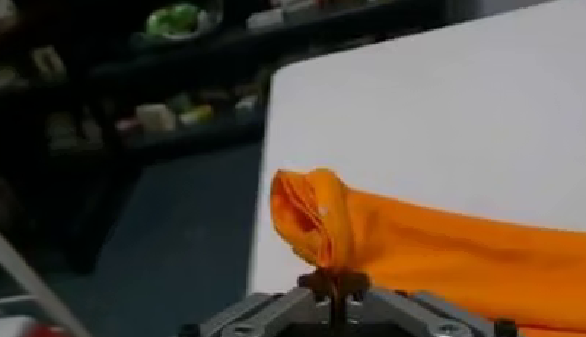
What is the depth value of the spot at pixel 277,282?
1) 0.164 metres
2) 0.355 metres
2) 0.355 metres
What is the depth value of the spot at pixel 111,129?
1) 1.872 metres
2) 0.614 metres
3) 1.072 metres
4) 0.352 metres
1) 1.872 metres
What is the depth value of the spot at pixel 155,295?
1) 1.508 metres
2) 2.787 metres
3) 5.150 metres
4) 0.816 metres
1) 1.508 metres
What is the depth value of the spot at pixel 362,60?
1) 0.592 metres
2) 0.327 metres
1) 0.592 metres
